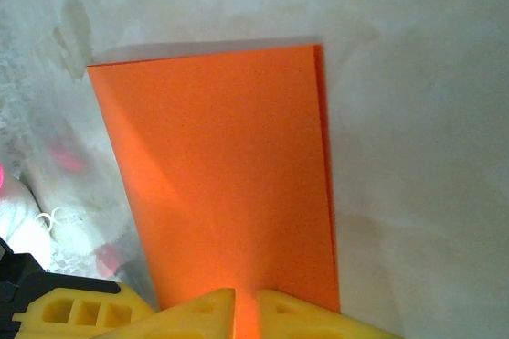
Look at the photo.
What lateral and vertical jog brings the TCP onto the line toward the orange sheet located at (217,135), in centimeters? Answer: left by 0.7 / up by 4.4
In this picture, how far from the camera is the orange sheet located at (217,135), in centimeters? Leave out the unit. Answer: 8.2
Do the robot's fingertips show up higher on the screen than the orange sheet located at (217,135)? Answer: no
